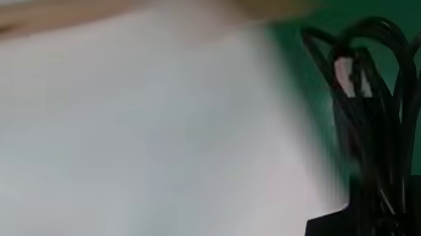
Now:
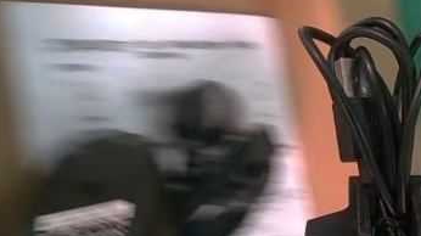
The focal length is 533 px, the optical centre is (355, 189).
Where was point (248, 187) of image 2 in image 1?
out of view
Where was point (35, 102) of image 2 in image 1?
out of view
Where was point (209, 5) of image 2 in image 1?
out of view
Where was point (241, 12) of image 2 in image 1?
out of view
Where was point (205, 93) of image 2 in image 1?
out of view
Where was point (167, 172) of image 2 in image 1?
out of view
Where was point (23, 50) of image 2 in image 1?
out of view
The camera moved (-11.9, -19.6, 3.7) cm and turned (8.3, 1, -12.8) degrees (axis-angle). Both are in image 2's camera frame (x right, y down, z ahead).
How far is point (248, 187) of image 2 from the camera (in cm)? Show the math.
Same point in image 1: out of view, so can't triangulate
Depth ≈ 32.2 cm
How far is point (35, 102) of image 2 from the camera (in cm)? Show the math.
Same point in image 1: out of view, so can't triangulate
Depth ≈ 25.6 cm
